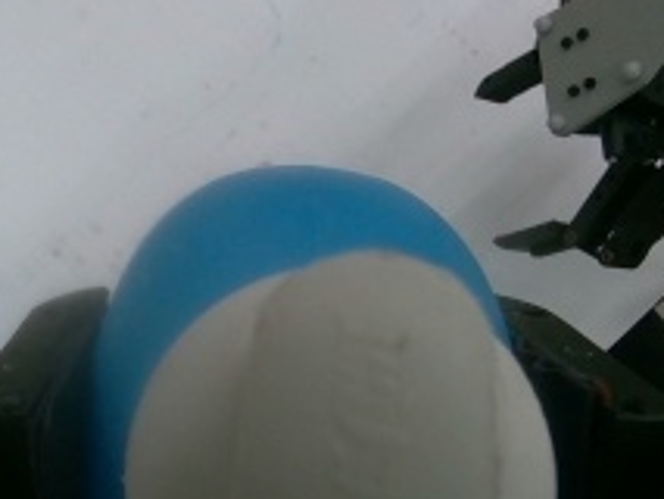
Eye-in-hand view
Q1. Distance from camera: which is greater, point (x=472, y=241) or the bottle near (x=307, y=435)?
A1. point (x=472, y=241)

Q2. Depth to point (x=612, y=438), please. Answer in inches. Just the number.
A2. 3.0

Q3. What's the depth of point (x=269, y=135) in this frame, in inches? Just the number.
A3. 18.5

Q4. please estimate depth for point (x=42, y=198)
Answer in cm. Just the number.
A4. 44.1

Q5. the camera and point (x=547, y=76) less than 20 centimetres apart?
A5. no

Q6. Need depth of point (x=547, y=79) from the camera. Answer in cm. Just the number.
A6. 31.7

